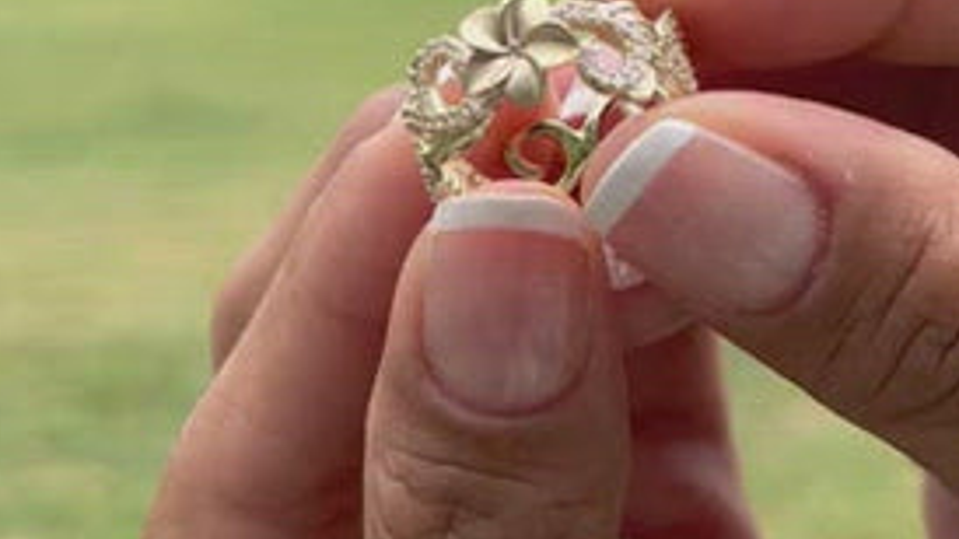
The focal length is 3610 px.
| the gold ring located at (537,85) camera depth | 26 cm. |
